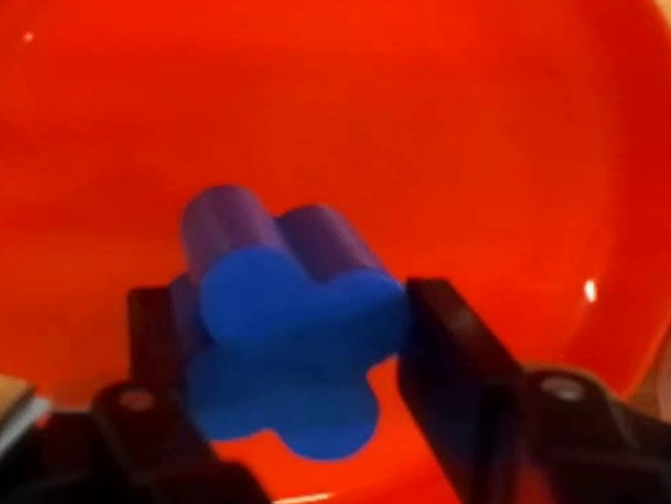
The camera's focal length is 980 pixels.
**If I'm looking through this camera, how far away is point (420, 222)?**
26.6cm

**what is distance of point (478, 346) to the camera**
15.0cm

**how far apart point (4, 79) and point (663, 499)**
17.1cm

